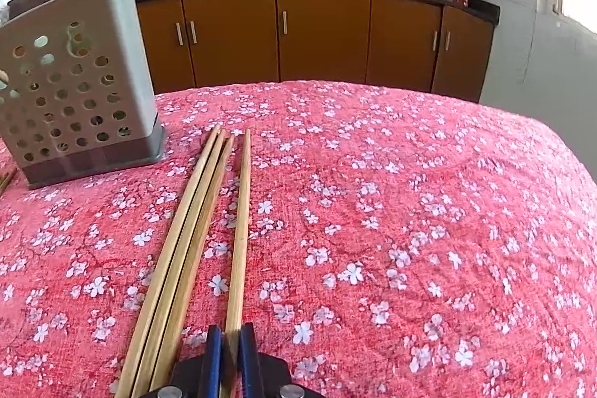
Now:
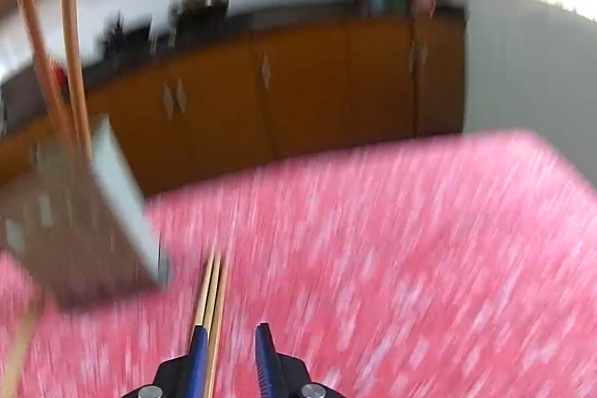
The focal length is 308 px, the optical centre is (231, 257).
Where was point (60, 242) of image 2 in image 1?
[46, 86]
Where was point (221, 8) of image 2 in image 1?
out of view
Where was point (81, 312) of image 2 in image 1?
[51, 185]
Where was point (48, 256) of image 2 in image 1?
[28, 105]
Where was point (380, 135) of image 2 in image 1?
hidden
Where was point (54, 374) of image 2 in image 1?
[3, 253]
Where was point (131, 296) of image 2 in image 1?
[112, 167]
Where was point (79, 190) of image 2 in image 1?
[85, 20]
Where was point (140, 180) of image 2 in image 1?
hidden
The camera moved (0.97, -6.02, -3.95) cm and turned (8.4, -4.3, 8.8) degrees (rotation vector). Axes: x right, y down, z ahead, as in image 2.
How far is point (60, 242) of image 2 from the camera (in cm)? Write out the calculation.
Same point in image 1: (46, 86)
Lens distortion: too large to triangulate
Estimated depth ~ 22.1 cm
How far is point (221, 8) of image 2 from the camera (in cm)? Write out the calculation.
Same point in image 1: out of view, so can't triangulate
Estimated depth ~ 112.6 cm
